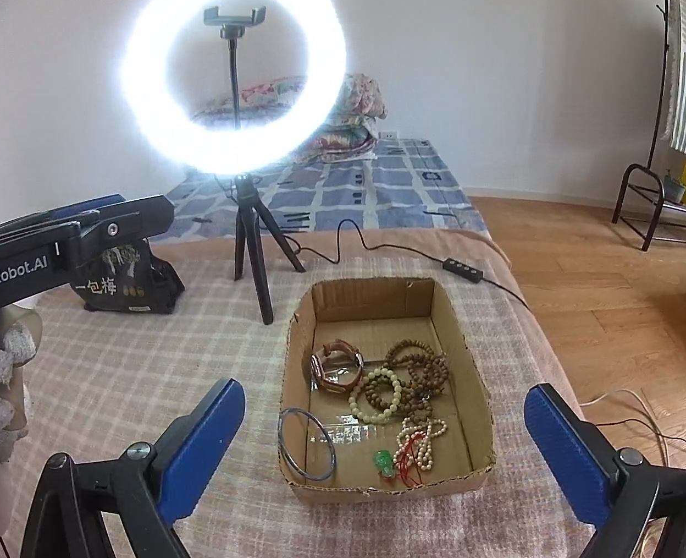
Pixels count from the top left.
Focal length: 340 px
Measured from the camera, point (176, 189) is 1.137 meters away.
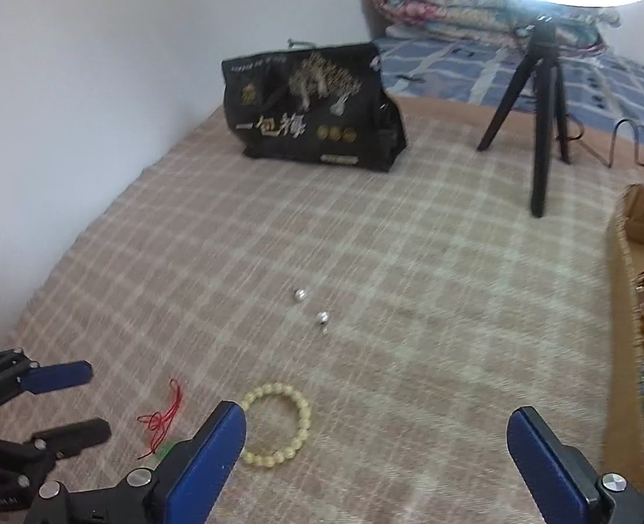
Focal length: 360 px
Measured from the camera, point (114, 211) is 0.501 meters away.
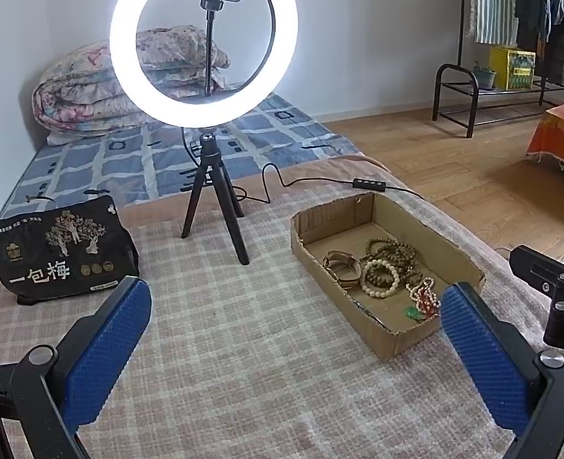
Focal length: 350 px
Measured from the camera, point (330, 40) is 1.745 meters away.
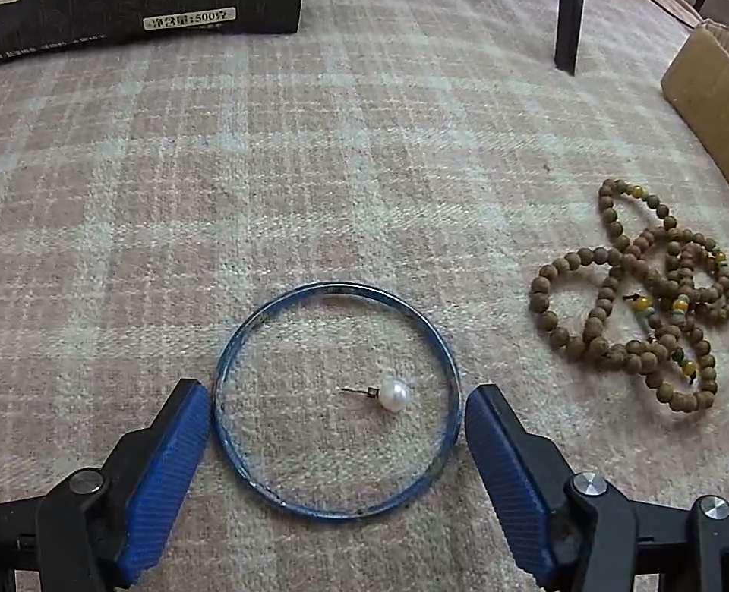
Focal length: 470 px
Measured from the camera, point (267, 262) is 0.147 meters away.
